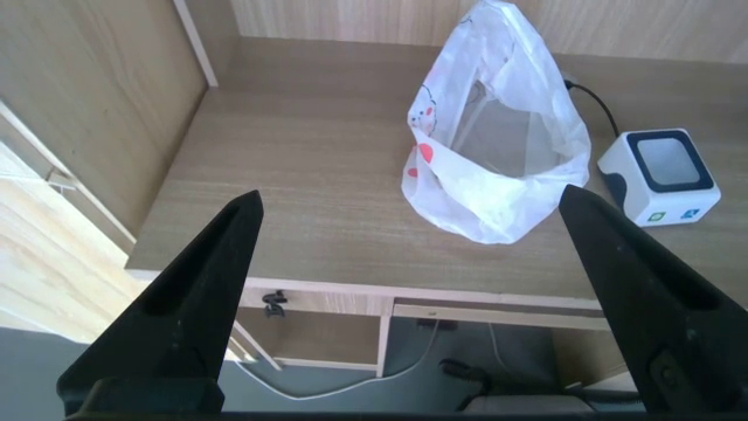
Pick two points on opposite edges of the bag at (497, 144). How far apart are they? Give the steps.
Actual span: about 23.3 cm
Endpoints: (431, 68), (553, 209)
Apparent span = sqrt((553 - 431)^2 + (209 - 68)^2) = 186 px
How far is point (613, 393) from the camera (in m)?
1.006
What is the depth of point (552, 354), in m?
1.073
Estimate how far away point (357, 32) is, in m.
0.674
